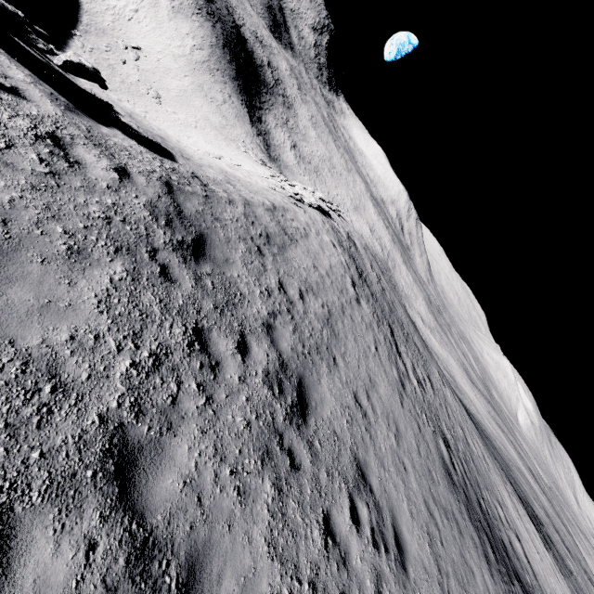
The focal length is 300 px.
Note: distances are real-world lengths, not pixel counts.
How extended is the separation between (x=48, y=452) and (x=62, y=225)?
9.70 feet

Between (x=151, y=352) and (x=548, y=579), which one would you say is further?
(x=548, y=579)

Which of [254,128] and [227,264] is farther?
[254,128]

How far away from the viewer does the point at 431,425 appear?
1474 centimetres

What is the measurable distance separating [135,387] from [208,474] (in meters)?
1.53

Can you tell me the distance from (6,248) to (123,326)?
152cm

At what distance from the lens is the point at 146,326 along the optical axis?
4.39m

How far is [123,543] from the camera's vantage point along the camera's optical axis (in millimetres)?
2926

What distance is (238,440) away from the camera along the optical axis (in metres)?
4.69

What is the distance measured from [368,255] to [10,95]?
25806 millimetres

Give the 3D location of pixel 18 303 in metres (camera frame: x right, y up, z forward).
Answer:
(-3.04, -0.08, 3.24)

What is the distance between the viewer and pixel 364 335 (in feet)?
43.6

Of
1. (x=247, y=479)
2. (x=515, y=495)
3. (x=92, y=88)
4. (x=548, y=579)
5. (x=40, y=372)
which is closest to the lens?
(x=40, y=372)

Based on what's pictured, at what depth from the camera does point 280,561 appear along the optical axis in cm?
422

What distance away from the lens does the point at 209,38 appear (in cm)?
6025

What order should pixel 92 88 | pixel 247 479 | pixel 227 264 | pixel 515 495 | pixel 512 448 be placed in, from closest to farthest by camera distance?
pixel 247 479 → pixel 227 264 → pixel 92 88 → pixel 515 495 → pixel 512 448

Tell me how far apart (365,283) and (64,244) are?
17291 millimetres

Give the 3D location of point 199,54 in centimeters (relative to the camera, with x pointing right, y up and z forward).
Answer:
(-1895, 4696, 5747)

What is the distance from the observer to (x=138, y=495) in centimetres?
323

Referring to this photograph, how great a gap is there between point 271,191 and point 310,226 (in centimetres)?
392

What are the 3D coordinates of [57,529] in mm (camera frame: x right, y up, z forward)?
(-2106, -2041, 2607)

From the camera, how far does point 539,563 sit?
19281 mm

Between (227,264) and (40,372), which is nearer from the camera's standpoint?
(40,372)
